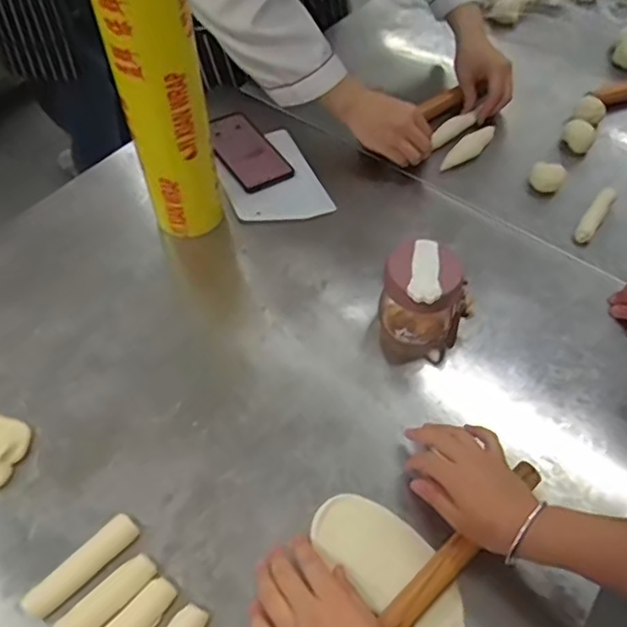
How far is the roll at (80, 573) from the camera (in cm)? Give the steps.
Endpoints: (27, 614), (133, 521)
Real size ≈ 12.3 cm
Size in the image = √((133 − 27)² + (614 − 521)²) = 141 px
Focal length ≈ 590 px
Distance from the camera = focal length × real size / size in the image = 590 × 12.3 / 141 = 51.5 cm
